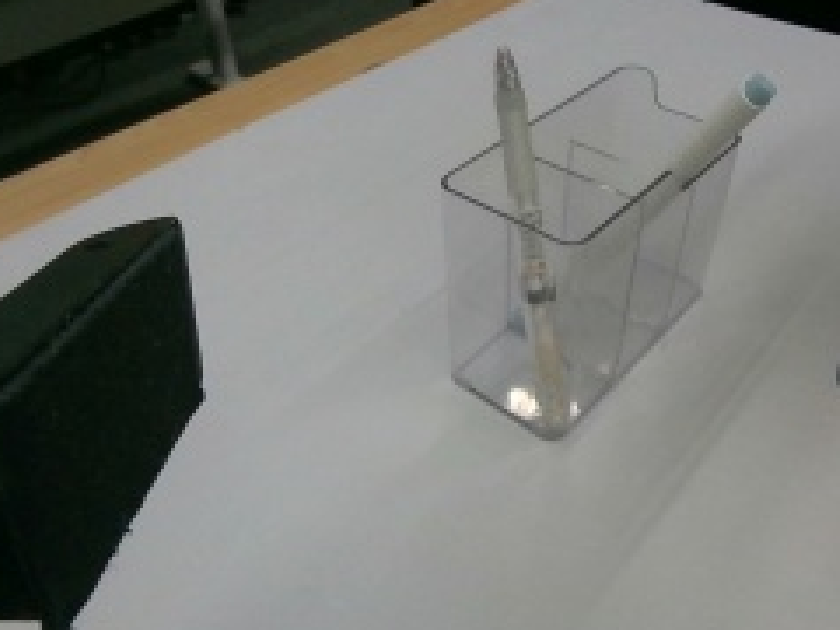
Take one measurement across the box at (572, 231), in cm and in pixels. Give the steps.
Actual size ≈ 16.4 cm
Edge pixels: (508, 414), (632, 64)
Size in the image = sqrt((632 - 508)^2 + (414 - 64)^2) = 371 px
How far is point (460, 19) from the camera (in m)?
0.691
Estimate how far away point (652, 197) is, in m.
0.271
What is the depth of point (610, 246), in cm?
26.1
